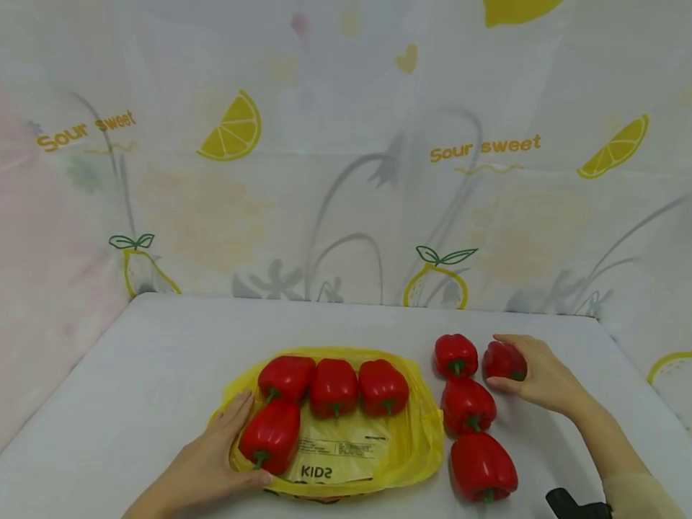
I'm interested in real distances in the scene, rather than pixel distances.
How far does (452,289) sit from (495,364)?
0.187 metres

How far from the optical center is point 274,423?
43.4cm

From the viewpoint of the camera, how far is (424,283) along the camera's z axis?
67.5cm

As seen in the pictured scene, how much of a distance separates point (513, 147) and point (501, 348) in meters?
0.350

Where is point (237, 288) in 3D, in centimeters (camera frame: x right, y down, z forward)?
(-22.0, 6.6, 70.5)

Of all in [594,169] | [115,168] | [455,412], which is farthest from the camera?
[115,168]

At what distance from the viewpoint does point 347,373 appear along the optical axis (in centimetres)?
50.6

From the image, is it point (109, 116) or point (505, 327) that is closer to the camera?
point (109, 116)

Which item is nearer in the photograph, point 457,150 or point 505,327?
point 457,150

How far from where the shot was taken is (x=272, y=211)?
0.588 metres

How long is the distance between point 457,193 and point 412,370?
0.324 m

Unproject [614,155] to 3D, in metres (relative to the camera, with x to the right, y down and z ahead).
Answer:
(0.416, -0.179, 0.503)

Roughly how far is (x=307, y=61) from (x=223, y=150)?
0.184 meters

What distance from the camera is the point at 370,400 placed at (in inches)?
19.04

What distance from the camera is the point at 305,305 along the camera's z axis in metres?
0.714

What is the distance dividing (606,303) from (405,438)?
20.61 inches

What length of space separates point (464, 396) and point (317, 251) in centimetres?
36.3

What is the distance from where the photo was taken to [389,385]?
0.488 m

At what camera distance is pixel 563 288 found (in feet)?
2.167

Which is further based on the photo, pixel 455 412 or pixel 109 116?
pixel 109 116

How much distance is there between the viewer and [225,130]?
502 mm

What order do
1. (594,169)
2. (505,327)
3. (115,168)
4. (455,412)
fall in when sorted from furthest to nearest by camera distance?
(505,327) → (115,168) → (594,169) → (455,412)

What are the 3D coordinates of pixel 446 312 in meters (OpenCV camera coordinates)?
(0.211, 0.124, 0.702)
